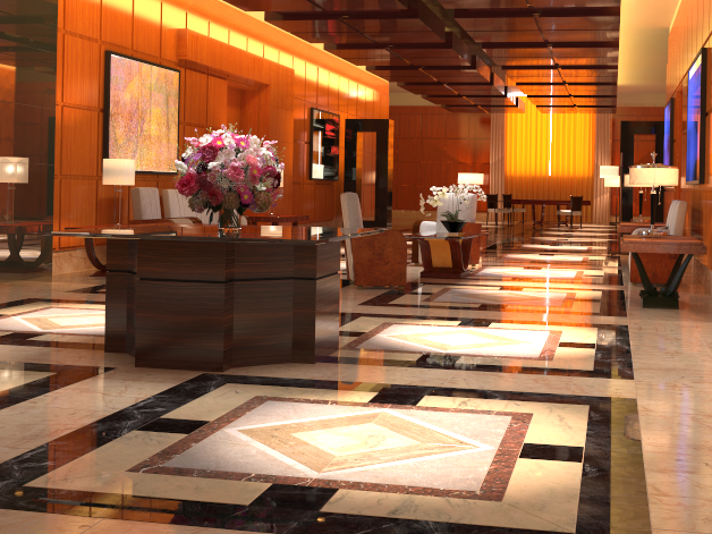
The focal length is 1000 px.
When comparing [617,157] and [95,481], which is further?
[617,157]

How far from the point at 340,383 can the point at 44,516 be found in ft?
7.48

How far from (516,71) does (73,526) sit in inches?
664

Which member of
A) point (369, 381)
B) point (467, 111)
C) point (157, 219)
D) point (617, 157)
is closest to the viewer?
point (369, 381)

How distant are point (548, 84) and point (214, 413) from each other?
1787 cm

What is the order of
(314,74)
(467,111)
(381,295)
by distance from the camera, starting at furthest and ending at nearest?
(467,111) → (314,74) → (381,295)

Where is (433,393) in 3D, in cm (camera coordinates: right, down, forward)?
(39, 63, 508)

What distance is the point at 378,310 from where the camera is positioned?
844 cm

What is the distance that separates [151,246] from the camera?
565cm

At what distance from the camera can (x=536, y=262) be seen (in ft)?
46.4

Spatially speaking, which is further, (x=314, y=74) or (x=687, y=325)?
(x=314, y=74)

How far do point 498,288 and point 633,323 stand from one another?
8.81ft

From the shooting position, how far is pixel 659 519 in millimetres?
3192

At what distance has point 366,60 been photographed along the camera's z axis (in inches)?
700

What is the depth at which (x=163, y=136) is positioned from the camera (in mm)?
13492

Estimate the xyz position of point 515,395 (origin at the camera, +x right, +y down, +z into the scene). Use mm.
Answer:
(800, 640, 5069)

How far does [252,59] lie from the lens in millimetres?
16256

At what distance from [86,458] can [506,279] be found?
8.06 m

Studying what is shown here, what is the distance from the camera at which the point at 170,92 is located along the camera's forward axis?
13618mm

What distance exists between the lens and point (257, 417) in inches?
179

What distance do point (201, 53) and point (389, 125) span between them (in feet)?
26.0

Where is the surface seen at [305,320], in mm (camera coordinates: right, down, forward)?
(-288, 304, 5880)

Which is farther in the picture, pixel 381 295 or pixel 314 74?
pixel 314 74
